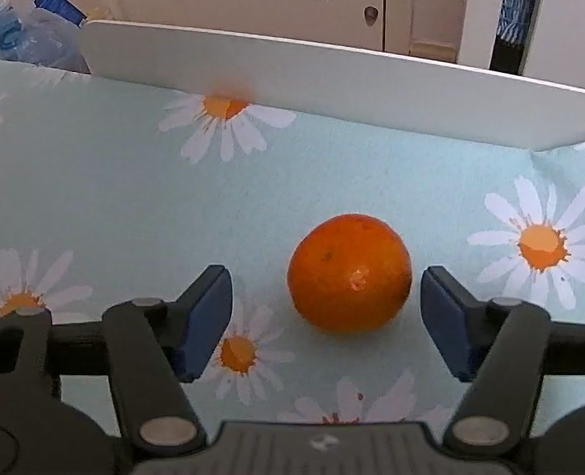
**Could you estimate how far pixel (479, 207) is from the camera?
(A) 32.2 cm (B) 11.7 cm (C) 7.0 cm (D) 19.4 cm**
D

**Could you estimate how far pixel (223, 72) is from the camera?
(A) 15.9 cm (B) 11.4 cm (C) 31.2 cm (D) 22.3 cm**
D

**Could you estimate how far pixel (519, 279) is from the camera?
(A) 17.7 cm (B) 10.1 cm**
A

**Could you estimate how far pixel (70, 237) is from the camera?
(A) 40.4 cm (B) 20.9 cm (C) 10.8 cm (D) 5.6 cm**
B

